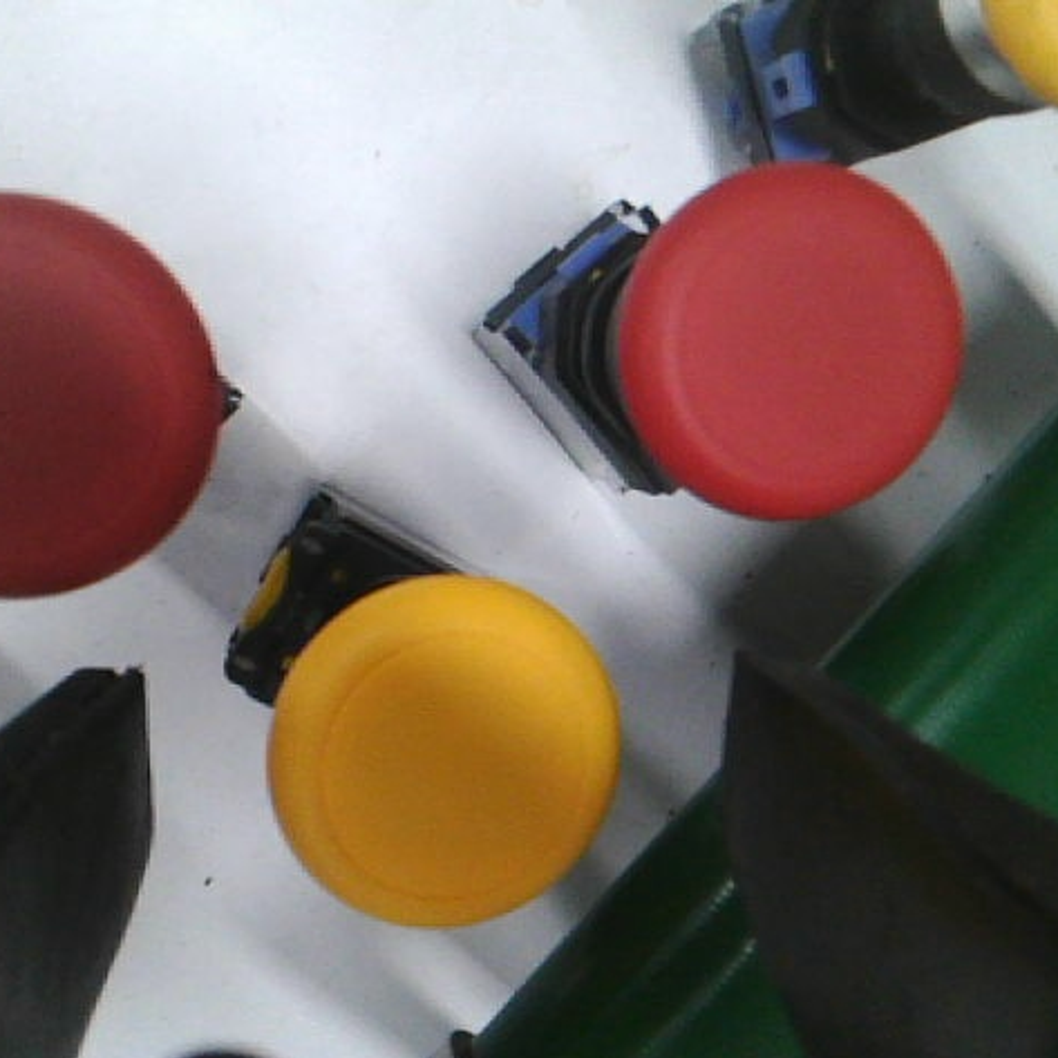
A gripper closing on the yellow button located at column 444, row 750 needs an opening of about 4 cm.
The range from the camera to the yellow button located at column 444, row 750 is 11 cm.
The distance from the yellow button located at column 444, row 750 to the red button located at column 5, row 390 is 6 cm.
